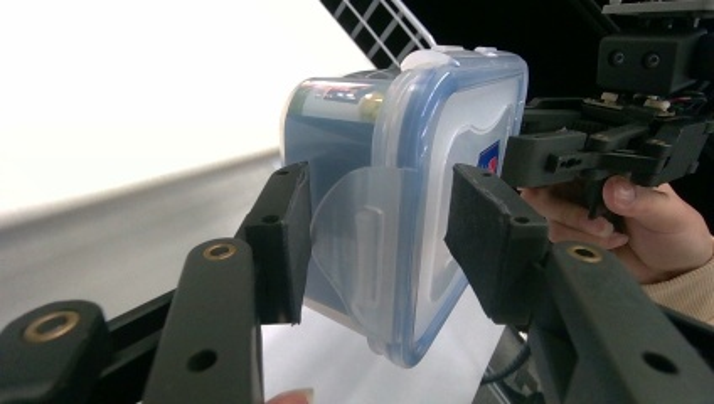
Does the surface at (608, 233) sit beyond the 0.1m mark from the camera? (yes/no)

Yes

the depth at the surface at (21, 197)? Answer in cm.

27.9cm

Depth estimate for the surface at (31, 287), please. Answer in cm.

25.5cm

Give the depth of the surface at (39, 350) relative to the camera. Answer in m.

0.052m

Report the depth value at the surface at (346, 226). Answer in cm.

12.6cm

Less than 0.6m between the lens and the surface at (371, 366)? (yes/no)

Yes

